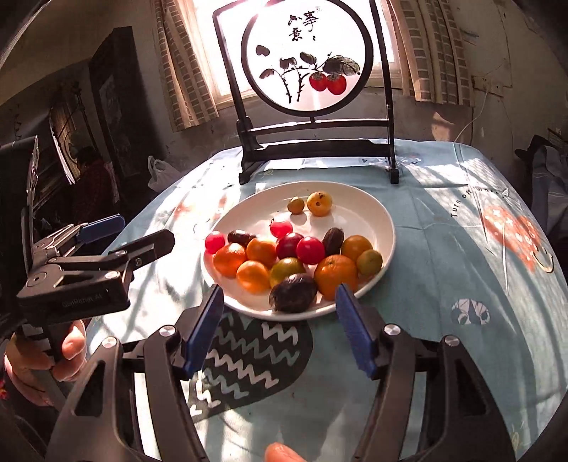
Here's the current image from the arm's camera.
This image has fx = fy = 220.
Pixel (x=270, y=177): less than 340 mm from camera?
No

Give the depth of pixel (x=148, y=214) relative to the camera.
Pixel (x=148, y=214) is at a depth of 475 mm.

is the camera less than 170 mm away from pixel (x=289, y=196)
No

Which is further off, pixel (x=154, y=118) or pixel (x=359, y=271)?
Of the pair pixel (x=154, y=118) and pixel (x=359, y=271), the one farther out is pixel (x=154, y=118).

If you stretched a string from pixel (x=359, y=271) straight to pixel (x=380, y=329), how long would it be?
The distance from pixel (x=359, y=271) to pixel (x=380, y=329) is 136 mm.

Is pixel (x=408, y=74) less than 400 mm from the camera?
No

